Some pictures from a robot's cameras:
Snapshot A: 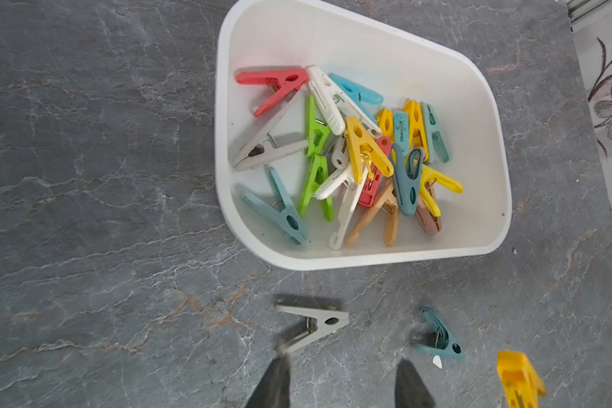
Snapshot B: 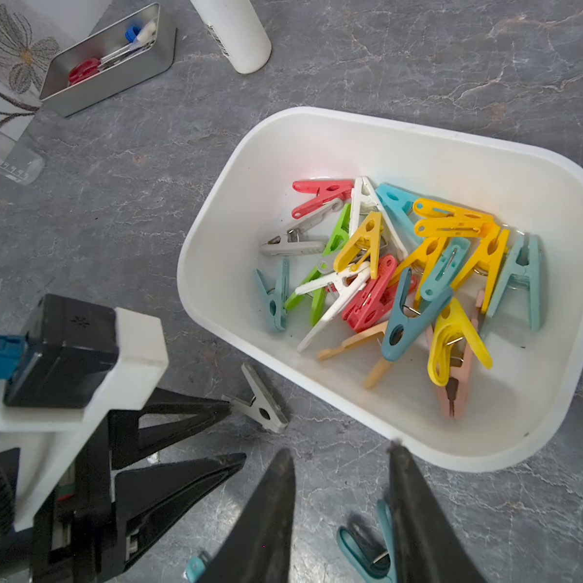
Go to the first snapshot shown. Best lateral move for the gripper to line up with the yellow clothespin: right.
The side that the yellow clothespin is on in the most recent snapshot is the right.
